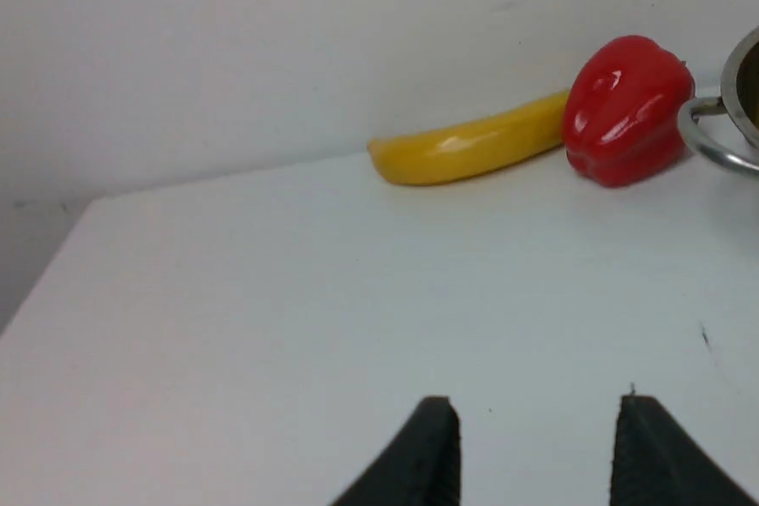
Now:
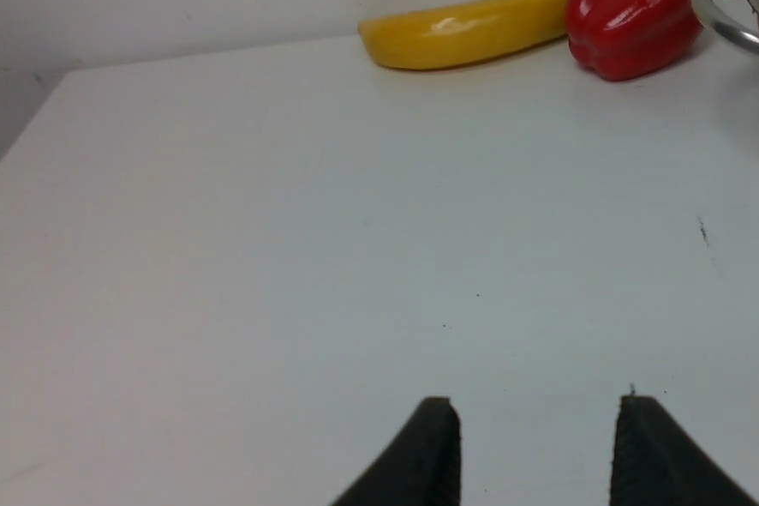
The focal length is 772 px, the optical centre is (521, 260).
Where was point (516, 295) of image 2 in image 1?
[529, 413]
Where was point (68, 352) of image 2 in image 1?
[100, 491]
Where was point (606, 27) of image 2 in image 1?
[601, 141]
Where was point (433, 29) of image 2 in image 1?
[439, 147]
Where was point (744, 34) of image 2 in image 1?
[727, 157]
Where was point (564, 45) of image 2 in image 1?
[561, 154]
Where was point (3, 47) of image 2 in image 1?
[30, 182]
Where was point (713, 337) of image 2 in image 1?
[721, 450]
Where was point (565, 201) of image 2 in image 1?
[571, 312]
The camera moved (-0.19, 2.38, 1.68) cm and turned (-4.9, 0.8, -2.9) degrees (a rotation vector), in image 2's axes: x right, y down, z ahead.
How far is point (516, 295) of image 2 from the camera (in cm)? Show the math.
Match in image 1: (529, 413)
Lens distortion: small
With the camera's turn undone = (529, 413) rotated by (4.9, -0.8, 2.9) degrees = (512, 345)
Shift in y = 345 - 295 = 50 px
Pixels from centre = 345 - 260 = 85 px
Depth = (focal length × move down - pixels from centre × move ahead) / shift = (772 × 2.38 - 85 × 1.68) / 50 = (1837.36 - 142.8) / 50 = 1694.56 / 50 = 33.9 cm
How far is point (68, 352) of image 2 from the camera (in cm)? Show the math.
Match in image 1: (100, 491)
Lens distortion: small
With the camera's turn undone = (100, 491) rotated by (4.9, -0.8, 2.9) degrees = (85, 401)
Shift in y = 401 - 352 = 49 px
Pixels from centre = 401 - 260 = 141 px
Depth = (focal length × move down - pixels from centre × move ahead) / shift = (772 × 2.38 - 141 × 1.68) / 49 = (1837.36 - 236.88) / 49 = 1600.48 / 49 = 32.7 cm
